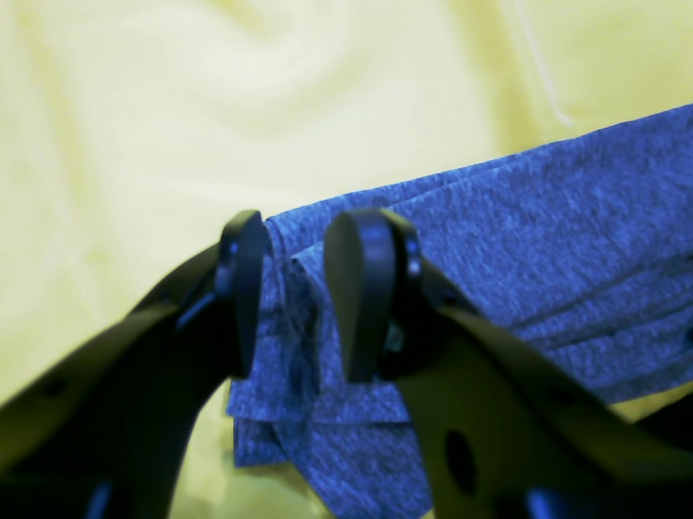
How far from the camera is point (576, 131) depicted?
9.87 inches

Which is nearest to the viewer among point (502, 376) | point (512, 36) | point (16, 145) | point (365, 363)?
point (502, 376)

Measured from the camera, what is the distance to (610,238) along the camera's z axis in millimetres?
236

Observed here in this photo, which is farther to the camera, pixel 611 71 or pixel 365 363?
pixel 611 71

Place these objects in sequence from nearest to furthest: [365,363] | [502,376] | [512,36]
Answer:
[502,376]
[365,363]
[512,36]

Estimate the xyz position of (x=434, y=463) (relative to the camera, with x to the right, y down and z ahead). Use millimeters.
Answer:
(19, 45, 87)

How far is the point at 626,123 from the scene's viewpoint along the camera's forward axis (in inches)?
9.93

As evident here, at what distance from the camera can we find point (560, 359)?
0.22 metres

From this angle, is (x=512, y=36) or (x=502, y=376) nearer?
(x=502, y=376)

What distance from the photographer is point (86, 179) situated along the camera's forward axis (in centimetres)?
18.3

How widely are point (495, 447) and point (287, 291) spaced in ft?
0.43

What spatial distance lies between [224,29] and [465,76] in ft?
0.45

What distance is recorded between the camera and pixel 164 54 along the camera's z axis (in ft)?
0.64

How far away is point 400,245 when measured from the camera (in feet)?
0.30

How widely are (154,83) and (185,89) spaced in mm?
15

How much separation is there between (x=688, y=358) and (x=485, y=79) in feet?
0.68

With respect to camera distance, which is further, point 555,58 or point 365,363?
point 555,58

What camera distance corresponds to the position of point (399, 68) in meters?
0.23

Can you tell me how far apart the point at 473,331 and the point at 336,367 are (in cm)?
12.2

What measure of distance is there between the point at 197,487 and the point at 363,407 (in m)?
0.09

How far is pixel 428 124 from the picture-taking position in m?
0.23

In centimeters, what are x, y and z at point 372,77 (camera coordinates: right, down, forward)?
(1.4, -10.2, 22.2)

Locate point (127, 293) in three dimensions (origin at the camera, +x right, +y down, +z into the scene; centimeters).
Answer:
(-10.7, 1.6, 18.4)
